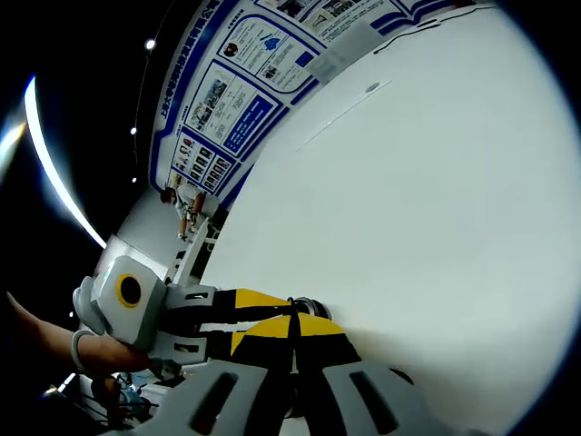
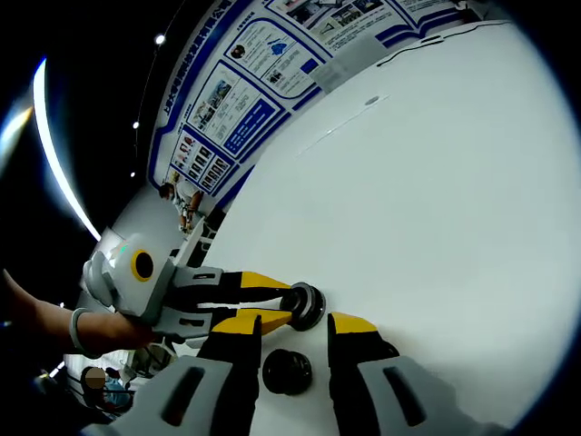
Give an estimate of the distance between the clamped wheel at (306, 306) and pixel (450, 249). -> Approx. 11.8 cm
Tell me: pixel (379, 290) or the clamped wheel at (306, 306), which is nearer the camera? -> Pixel (379, 290)
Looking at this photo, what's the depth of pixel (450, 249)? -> Approx. 9.7 cm
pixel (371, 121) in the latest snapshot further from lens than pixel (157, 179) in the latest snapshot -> No
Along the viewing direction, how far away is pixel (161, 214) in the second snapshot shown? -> Approx. 363.4 cm
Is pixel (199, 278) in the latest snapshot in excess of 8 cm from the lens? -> Yes
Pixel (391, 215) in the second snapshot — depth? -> Approx. 15.6 cm
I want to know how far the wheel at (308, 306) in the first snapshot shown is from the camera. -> Approx. 13.5 cm
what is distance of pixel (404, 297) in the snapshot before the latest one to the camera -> Approx. 9.9 cm
